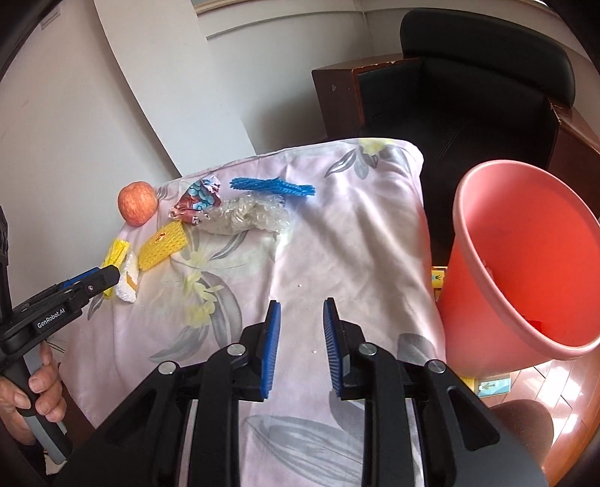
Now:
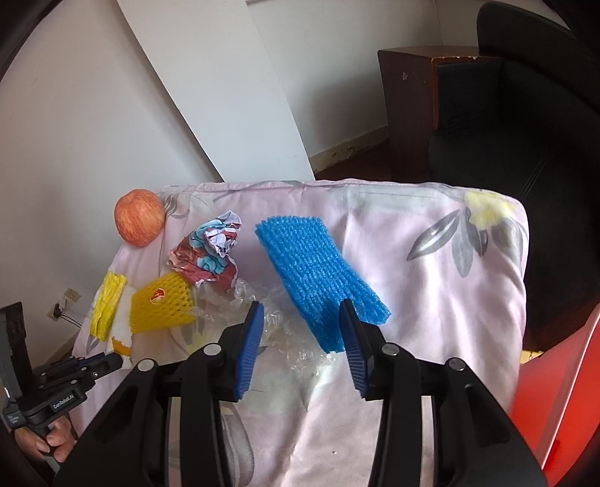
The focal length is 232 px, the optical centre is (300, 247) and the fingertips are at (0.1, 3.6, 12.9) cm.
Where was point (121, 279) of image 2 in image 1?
[126, 243]
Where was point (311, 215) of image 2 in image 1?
[265, 171]
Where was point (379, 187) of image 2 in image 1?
[304, 147]
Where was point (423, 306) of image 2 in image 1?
[336, 190]
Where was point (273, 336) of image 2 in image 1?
[248, 213]
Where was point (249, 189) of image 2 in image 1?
[223, 167]
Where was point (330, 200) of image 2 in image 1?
[276, 160]
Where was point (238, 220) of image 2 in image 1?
[218, 182]
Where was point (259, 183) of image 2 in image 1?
[230, 162]
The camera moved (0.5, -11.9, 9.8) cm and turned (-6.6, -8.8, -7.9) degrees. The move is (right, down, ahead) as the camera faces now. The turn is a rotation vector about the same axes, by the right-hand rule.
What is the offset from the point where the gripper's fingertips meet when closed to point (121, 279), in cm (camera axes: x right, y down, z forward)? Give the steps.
In image 1: (126, 243)
Lens distortion: too large to triangulate
Depth by eye ~ 23.4 cm
Right of the camera ~ -23.4 cm
Down from the camera ~ 4.2 cm
From the fingertips = (right, down, depth) - fingertips = (-23.4, 4.2, 23.4) - (0.1, 3.6, 12.9) = (-23.5, 0.6, 10.5) cm
Is that point where the fingertips would close? no
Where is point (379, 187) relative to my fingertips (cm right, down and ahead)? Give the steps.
In image 1: (304, 147)
Lens distortion: too large to triangulate
Depth by eye ~ 18.5 cm
Right of the camera ~ 6.7 cm
Down from the camera ~ -5.1 cm
From the fingertips = (right, down, depth) - fingertips = (6.7, -5.1, 18.5) - (0.1, 3.6, 12.9) = (6.6, -8.7, 5.6) cm
Is that point where the fingertips would close? no
